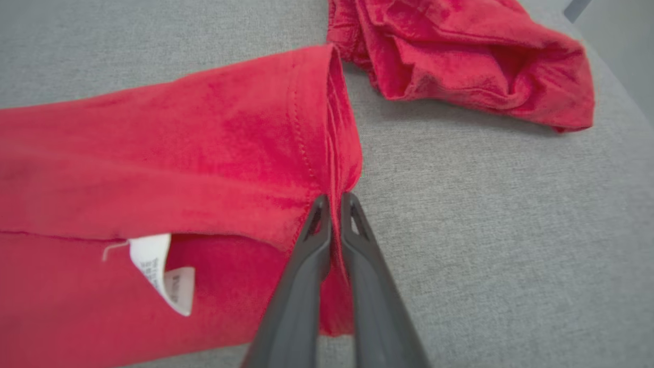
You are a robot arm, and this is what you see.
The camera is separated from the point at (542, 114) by 15 cm.
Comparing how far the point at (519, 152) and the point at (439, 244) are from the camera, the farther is the point at (519, 152).
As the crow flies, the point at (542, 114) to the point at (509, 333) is 12 cm.
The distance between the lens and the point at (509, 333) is 12 cm.
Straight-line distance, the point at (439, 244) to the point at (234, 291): 10 cm.
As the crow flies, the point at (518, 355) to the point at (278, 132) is 15 cm.
